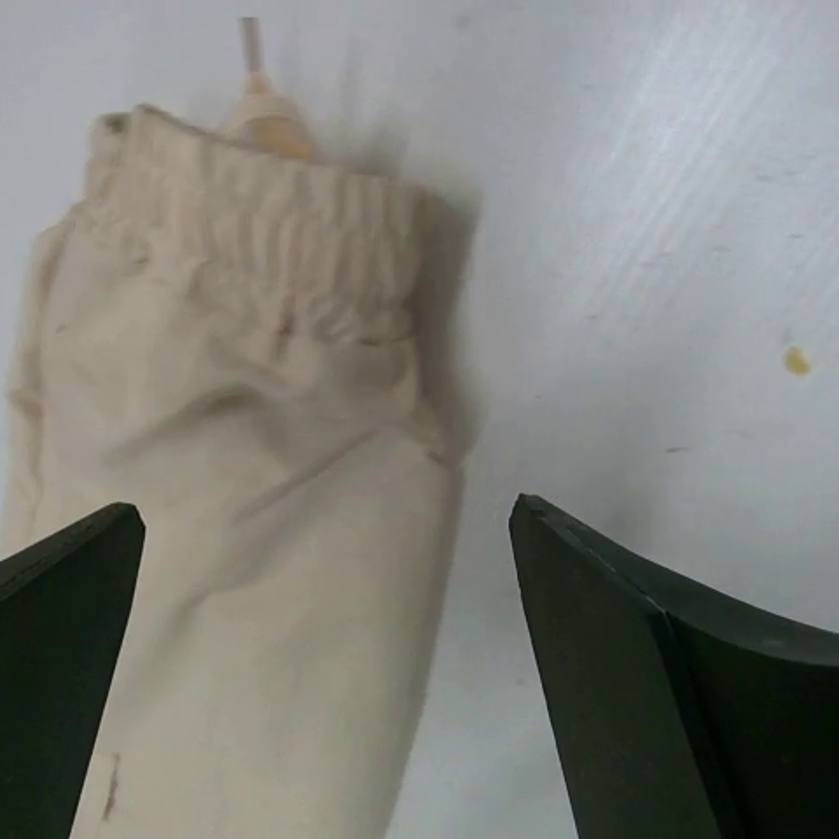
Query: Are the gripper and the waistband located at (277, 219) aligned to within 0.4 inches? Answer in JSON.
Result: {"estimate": false}
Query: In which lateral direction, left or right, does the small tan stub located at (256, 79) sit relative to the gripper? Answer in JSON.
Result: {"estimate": "left"}
